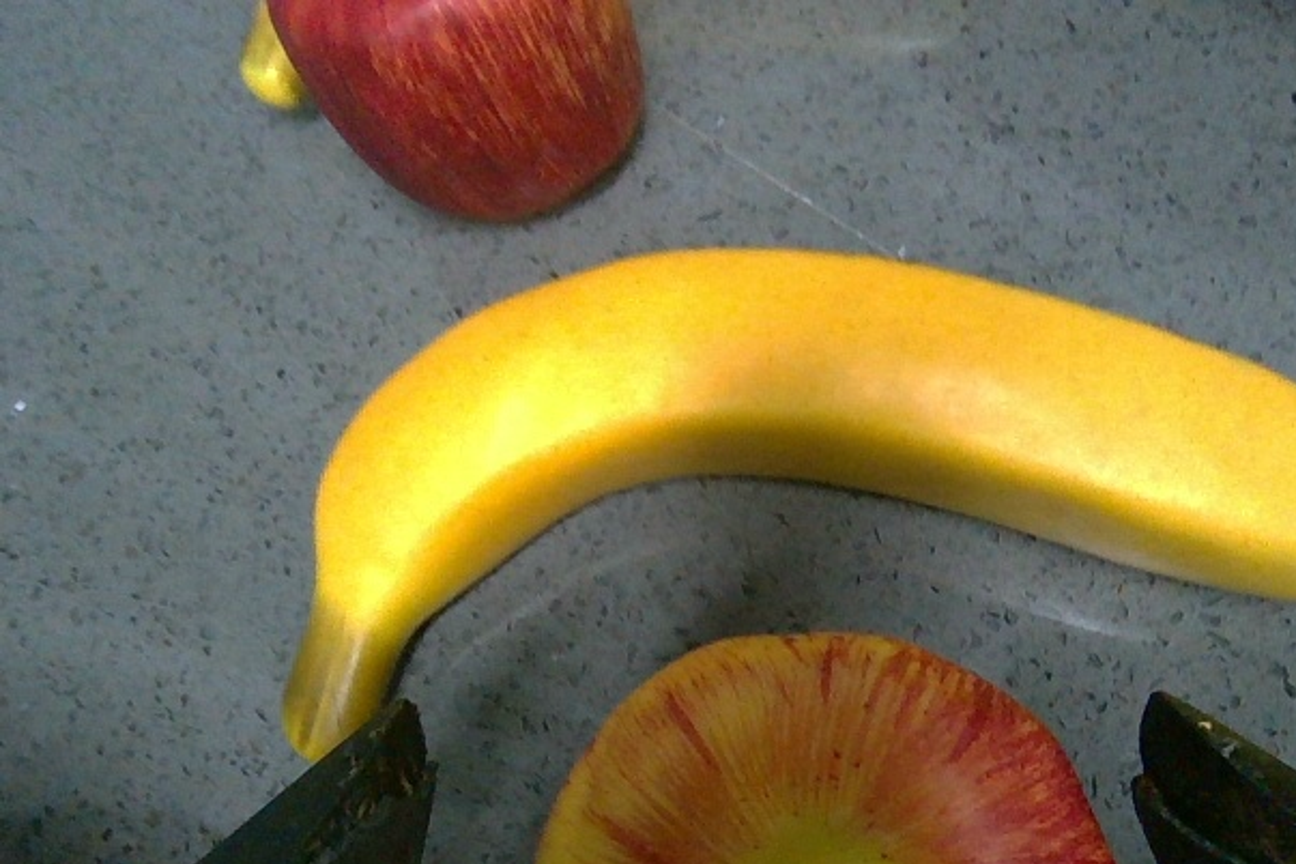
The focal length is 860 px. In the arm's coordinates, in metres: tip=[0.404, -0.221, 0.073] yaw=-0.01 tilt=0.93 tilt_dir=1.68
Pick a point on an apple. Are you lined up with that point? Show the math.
Apple: pixel (819, 832)
Going straight down, the gripper lands at: (762, 709)
Gap right in the picture ≈ 0.006 m
Gap up in the picture ≈ -0.015 m
Picture right, in the arm's axes = (cos(yaw), sin(yaw)) = (cos(-0.01), sin(-0.01)) = (1.000, -0.010)
Picture up, in the arm's axes = (-sin(yaw), cos(yaw)) = (0.010, 1.000)
Move = gap right * picture right + gap up * picture up = 0.006 * (1.000, -0.010) + (-0.015) * (0.010, 1.000) = (0.006, -0.015) m
New position = tip + move = (0.404, -0.221) + (0.006, -0.015) = (0.410, -0.236) m
Distance to move = sqrt(0.006^2 + (-0.015)^2) = 0.016 m
Lined up (within 0.02 m)? 0.016 < 0.02, so yes
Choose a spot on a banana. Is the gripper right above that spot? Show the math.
Banana: pixel (1105, 435)
Going straight down, the gripper lands at: (762, 709)
Gap right in the picture ≈ 0.053 m
Gap up in the picture ≈ 0.047 m
Picture right, in the arm's axes = (cos(yaw), sin(yaw)) = (cos(-0.01), sin(-0.01)) = (1.000, -0.010)
Picture up, in the arm's axes = (-sin(yaw), cos(yaw)) = (0.010, 1.000)
Move = gap right * picture right + gap up * picture up = 0.053 * (1.000, -0.010) + 0.047 * (0.010, 1.000) = (0.053, 0.046) m
New position = tip + move = (0.404, -0.221) + (0.053, 0.046) = (0.457, -0.175) m
Distance to move = sqrt(0.053^2 + 0.046^2) = 0.070 m
Lined up (within 0.02 m)? 0.070 >= 0.02, so no
